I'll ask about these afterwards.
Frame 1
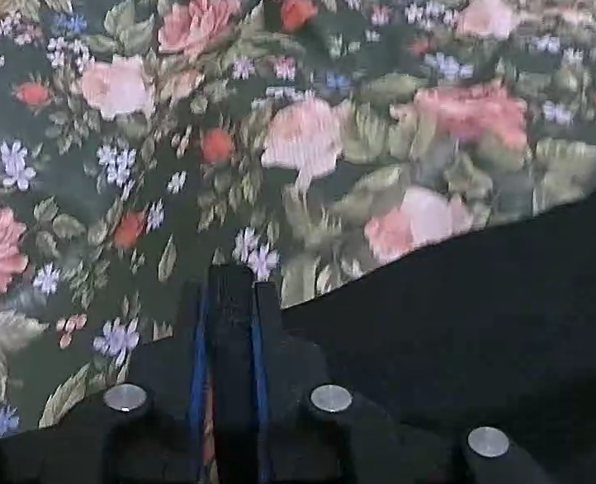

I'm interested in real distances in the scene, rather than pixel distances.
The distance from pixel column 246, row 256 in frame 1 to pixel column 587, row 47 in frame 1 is 8.4 in.
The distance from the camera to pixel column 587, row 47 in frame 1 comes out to 9.0 in.
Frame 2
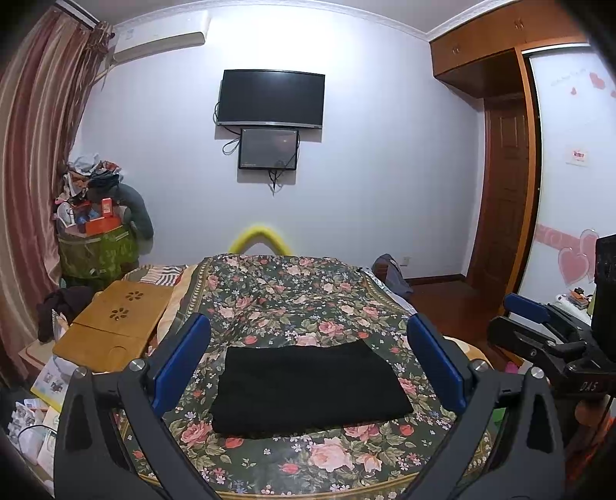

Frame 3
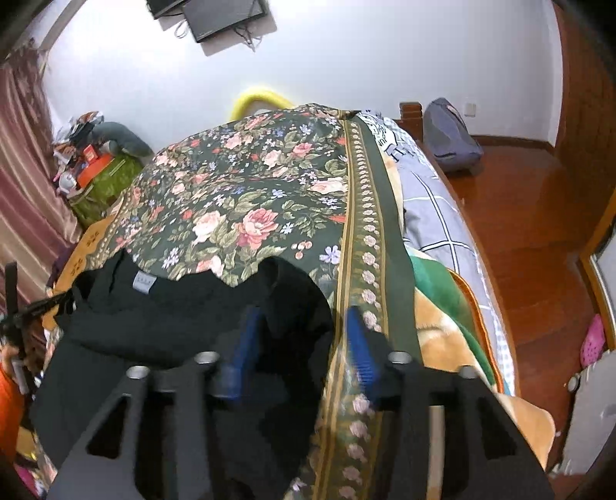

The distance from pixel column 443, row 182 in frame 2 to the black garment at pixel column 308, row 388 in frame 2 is 85.6 in.
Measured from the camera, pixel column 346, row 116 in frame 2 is 61.9 in away.
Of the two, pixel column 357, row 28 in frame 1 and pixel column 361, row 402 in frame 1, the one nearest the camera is pixel column 361, row 402 in frame 1.
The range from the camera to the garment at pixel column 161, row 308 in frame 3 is 7.4 in.
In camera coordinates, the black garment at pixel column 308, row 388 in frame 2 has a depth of 13.1 in.
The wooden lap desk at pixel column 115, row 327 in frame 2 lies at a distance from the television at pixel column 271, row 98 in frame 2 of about 61.9 in.
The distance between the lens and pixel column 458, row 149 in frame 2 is 71.7 in.
